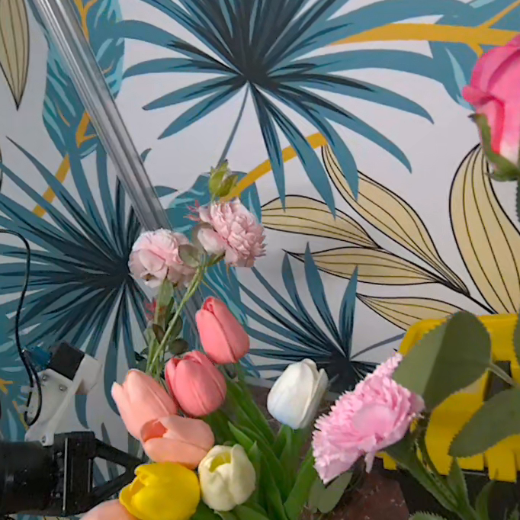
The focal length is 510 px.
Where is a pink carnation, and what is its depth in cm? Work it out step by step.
Position in the image: (369, 418)
Edge pixels: (315, 465), (405, 388)
Size in pixels = √((405 - 315)² + (465 - 388)²) = 118 px
Actual size ≈ 5.4 cm
Depth = focal length × actual size / size in pixels = 510 × 5.4 / 118 = 23.3 cm
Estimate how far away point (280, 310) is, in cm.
85.6
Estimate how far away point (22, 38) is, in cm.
74.0
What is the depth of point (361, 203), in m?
0.652
